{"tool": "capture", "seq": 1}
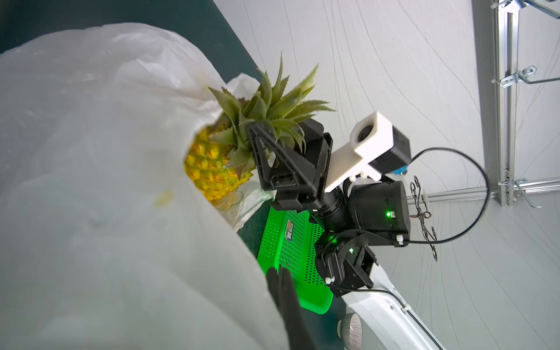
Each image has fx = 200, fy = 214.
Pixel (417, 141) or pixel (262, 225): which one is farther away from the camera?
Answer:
Probably pixel (417, 141).
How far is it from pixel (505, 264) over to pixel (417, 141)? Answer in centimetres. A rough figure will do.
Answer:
They're about 46 centimeters apart.
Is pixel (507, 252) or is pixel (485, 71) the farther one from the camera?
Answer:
Pixel (507, 252) is the more distant one.
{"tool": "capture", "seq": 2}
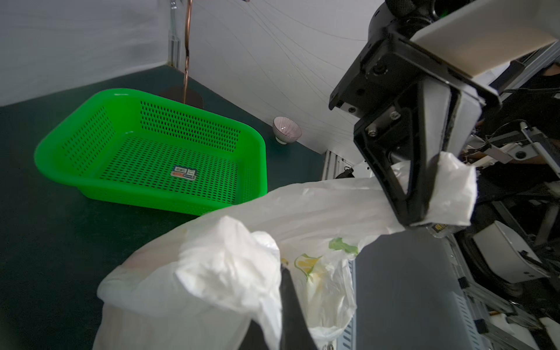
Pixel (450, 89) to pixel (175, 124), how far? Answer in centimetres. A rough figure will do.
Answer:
About 53 centimeters apart.
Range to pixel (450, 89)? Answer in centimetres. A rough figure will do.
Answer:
Roughly 12 centimeters.
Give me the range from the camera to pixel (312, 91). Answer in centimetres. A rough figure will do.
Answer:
It's 70 centimeters away.
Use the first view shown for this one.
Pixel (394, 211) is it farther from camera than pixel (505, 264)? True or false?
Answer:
False.
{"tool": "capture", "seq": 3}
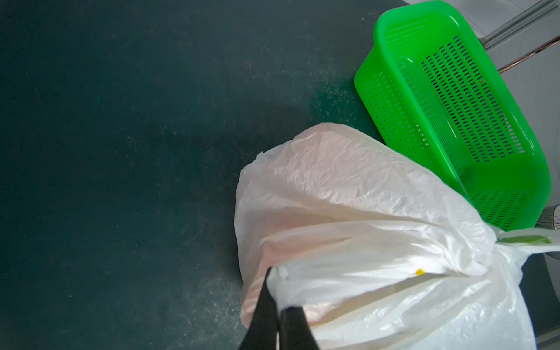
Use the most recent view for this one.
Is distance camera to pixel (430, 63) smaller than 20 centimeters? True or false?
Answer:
False.
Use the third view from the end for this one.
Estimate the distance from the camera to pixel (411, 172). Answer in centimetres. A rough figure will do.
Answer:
83 centimeters from the camera.
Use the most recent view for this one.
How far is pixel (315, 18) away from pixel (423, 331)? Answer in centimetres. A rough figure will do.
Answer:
Just about 44 centimeters.
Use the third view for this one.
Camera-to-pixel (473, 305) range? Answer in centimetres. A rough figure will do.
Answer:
It's roughly 10 centimeters from the lens.
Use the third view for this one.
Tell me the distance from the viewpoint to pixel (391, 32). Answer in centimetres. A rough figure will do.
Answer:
Estimated at 32 centimeters.
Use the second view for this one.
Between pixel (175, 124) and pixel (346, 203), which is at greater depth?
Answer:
Pixel (175, 124) is deeper.
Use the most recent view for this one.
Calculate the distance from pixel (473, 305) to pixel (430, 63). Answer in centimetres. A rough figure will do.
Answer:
Best guess: 46 centimeters.
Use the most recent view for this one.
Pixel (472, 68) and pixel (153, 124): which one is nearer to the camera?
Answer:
Pixel (153, 124) is nearer the lens.
